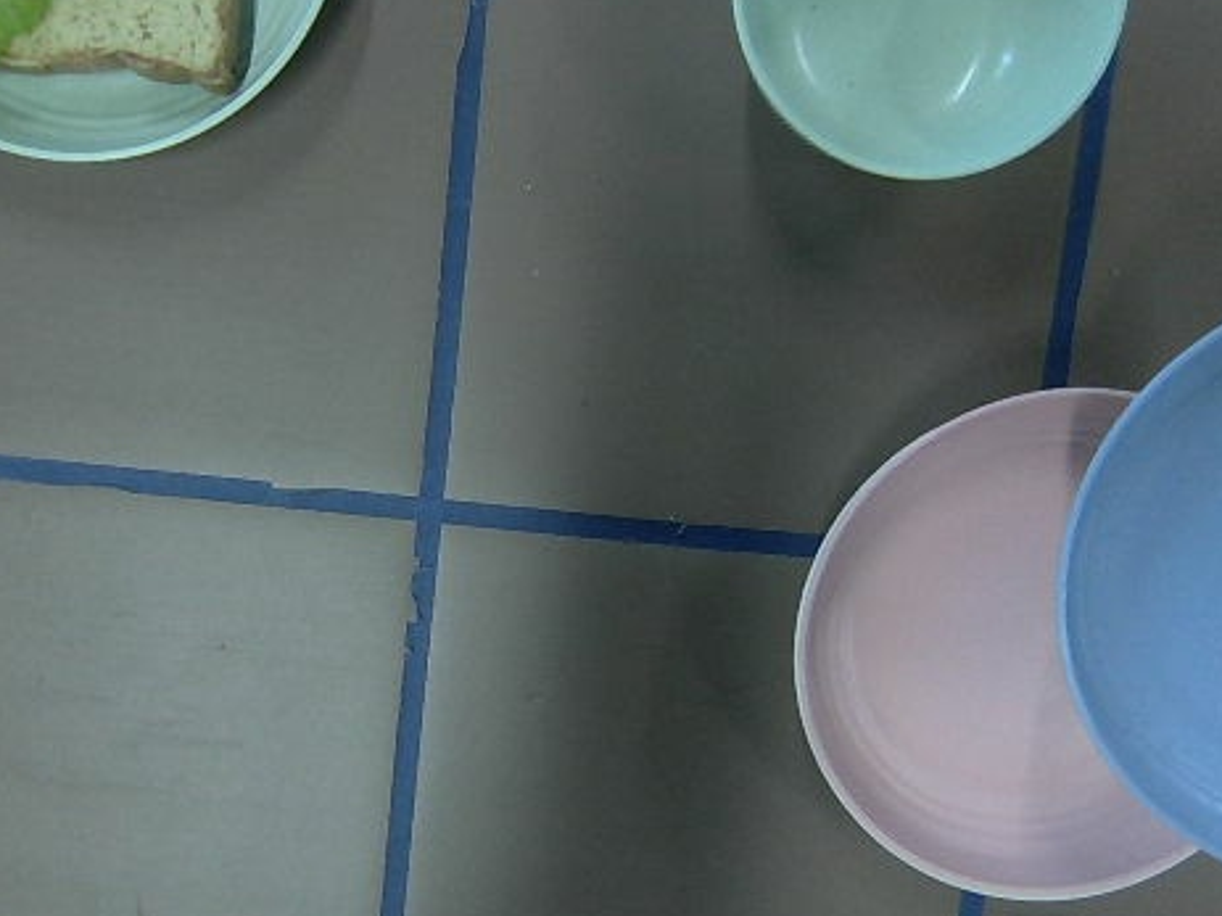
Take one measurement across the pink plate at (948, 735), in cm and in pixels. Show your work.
True size ~ 19.0 cm
Opposite edges: (946, 426), (1012, 897)
Apparent size = sqrt((1012 - 946)**2 + (897 - 426)**2) = 476 px
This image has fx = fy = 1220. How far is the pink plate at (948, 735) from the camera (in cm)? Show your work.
Depth = focal length * true size / apparent size = 1220 * 19.0 / 476 = 48.7 cm
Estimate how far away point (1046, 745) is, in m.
0.50
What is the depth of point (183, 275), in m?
0.48
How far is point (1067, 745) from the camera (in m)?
0.50
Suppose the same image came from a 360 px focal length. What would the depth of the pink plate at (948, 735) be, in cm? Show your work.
Depth = focal length * true size / apparent size = 360 * 19.0 / 476 = 14.4 cm
